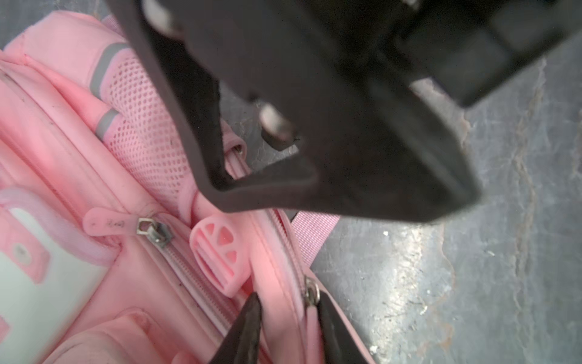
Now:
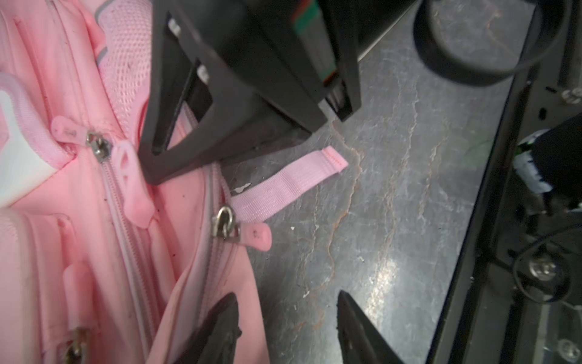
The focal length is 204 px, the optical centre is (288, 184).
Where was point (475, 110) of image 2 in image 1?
out of view
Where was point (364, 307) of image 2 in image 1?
[505, 312]
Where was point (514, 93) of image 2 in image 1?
out of view
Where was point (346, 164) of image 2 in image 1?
hidden
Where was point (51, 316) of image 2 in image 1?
out of view
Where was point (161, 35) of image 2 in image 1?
moved
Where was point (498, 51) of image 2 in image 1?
out of view
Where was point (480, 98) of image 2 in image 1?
out of view
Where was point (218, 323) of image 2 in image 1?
on the gripper
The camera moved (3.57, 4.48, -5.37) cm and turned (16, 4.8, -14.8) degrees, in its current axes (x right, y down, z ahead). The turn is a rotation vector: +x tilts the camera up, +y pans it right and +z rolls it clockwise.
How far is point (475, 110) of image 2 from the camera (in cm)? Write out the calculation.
Match in image 1: out of view, so can't triangulate
Estimated depth ≈ 21.7 cm
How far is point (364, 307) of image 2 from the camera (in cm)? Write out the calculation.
Match in image 1: (505, 312)
Lens distortion: small, but non-square pixels can throw off triangulation
Estimated depth ≈ 15.6 cm
